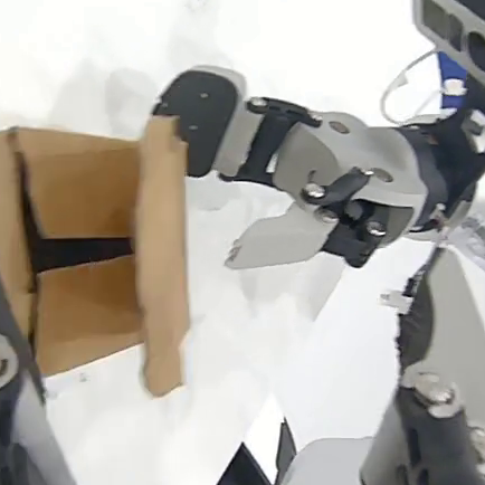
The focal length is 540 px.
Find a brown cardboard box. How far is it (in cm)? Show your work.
Pixel: (82, 220)
Edge pixels: (48, 130), (62, 370)
Apparent size = sqrt((62 - 48)^2 + (370 - 130)^2) = 240 px
Real size: about 8.4 cm
Depth = focal length * real size / apparent size = 540 * 8.4 / 240 = 18.9 cm
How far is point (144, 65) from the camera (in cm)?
31.6
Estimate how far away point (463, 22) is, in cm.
20.7
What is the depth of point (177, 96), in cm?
25.3
